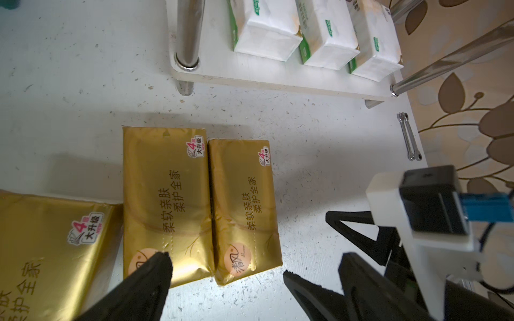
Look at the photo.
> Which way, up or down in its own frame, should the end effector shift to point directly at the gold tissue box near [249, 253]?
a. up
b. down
b
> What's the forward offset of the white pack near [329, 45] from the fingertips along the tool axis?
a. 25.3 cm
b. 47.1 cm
a
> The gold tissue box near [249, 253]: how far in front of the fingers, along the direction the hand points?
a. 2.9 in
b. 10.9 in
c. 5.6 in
a
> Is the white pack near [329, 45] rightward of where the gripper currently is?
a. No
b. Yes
b
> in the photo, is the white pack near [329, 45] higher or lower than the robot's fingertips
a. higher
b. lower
a
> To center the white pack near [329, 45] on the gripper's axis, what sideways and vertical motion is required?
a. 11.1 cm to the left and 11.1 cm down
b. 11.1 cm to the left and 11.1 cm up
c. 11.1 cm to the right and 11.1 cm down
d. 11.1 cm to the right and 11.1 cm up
d
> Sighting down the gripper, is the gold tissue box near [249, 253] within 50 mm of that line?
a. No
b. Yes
a
